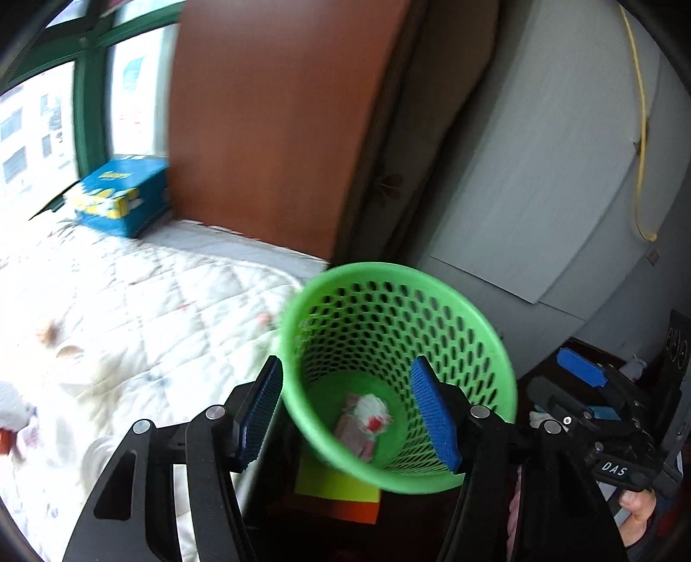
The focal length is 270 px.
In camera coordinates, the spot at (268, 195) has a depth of 33.9 cm.
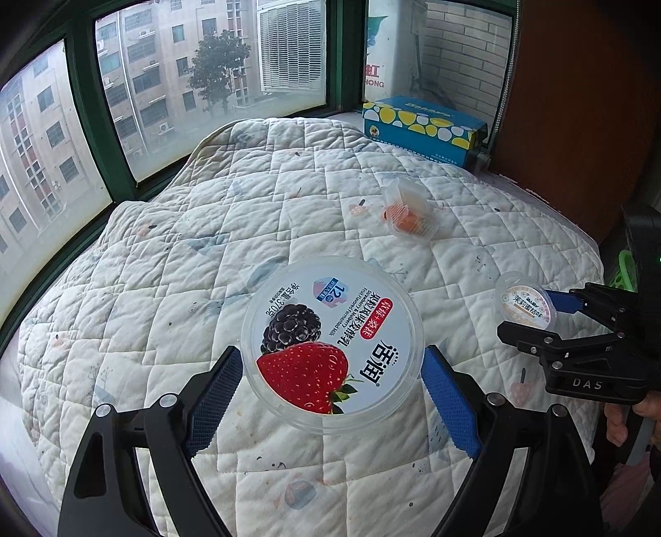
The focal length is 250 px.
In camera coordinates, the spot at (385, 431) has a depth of 15.5 cm.
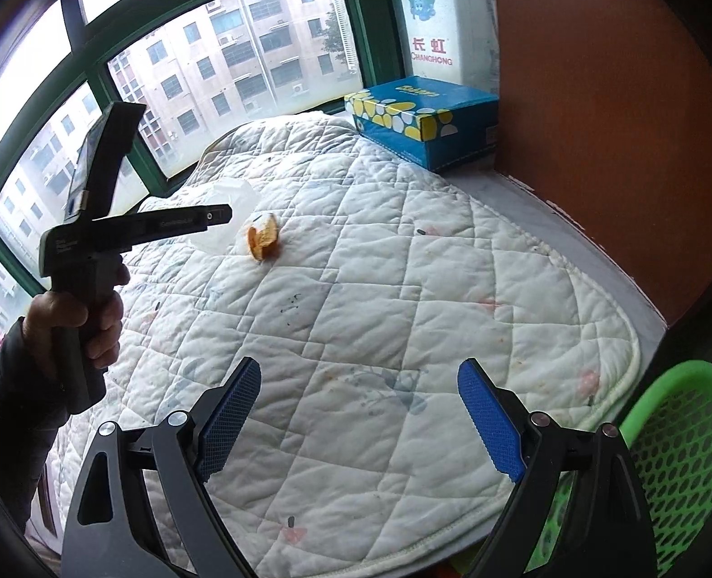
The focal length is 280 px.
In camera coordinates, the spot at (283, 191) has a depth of 37.2 cm.
